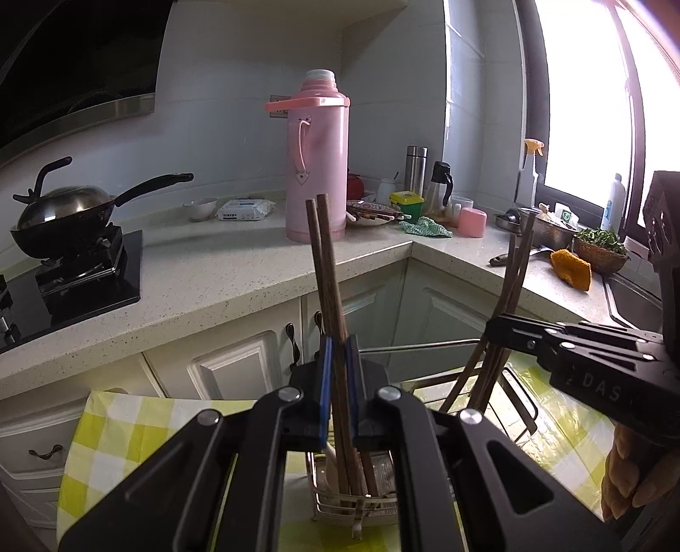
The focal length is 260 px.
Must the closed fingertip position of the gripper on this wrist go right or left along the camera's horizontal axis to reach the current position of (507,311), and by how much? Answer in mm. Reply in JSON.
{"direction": "right", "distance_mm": 125}

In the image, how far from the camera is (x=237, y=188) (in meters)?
0.851

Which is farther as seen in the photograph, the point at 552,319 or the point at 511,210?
the point at 511,210

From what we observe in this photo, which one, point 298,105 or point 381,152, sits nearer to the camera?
point 298,105

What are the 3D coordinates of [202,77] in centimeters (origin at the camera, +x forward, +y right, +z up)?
(58.2, -44.7, 66.5)

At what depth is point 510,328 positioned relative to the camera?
0.435 feet

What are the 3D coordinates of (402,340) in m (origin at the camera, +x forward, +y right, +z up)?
(0.717, 0.182, -0.173)

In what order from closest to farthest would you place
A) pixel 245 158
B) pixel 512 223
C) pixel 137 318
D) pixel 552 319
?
pixel 137 318
pixel 552 319
pixel 512 223
pixel 245 158

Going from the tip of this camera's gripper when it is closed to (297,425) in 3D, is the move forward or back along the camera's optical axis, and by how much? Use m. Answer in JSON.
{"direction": "back", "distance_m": 0.062}

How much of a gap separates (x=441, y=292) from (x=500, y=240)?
275 millimetres

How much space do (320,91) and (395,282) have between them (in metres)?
0.469

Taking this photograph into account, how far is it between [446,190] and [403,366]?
0.526 metres

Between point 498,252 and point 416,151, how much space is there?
371mm

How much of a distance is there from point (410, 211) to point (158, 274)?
615 millimetres

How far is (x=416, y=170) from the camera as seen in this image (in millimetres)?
706

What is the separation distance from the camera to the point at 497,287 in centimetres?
44.3

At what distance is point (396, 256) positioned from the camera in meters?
0.564

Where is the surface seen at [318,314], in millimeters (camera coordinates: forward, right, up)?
(512, -40, -70)

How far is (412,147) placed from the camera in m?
0.685

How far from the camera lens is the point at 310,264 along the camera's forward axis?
1.479 feet

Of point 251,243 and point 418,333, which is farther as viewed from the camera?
point 418,333

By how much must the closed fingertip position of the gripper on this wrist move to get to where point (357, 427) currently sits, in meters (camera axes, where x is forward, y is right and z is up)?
(-0.062, 0.006, -0.009)

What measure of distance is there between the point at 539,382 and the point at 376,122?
3.047ft

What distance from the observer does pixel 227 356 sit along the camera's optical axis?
412 millimetres

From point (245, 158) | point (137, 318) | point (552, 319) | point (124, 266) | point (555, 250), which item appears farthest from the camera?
point (245, 158)

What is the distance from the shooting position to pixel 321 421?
0.230 feet

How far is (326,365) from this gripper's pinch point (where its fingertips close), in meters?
0.034
